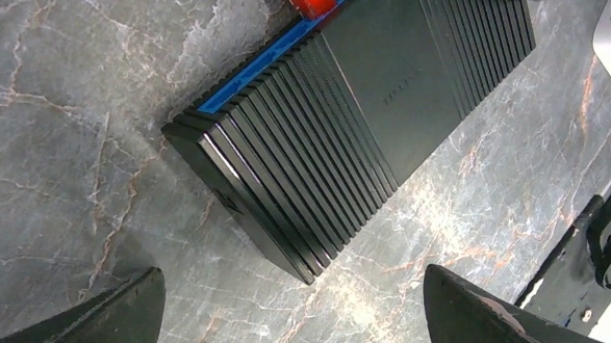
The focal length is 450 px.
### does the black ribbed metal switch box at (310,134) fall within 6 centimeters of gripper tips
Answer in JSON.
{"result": true}

